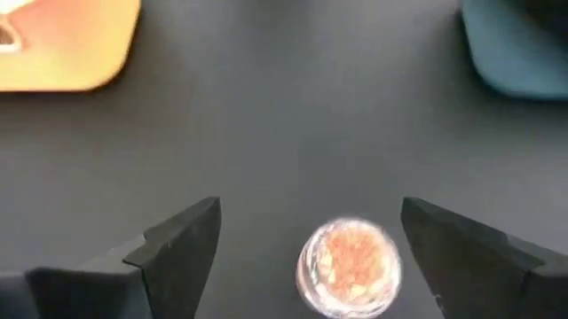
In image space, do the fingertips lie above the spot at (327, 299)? Yes.
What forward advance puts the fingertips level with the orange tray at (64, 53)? About 3.4 inches.
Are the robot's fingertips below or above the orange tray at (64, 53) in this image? Below.
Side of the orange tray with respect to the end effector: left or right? Left.
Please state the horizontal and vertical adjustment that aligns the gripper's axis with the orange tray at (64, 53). Left 5.6 inches; up 2.2 inches.
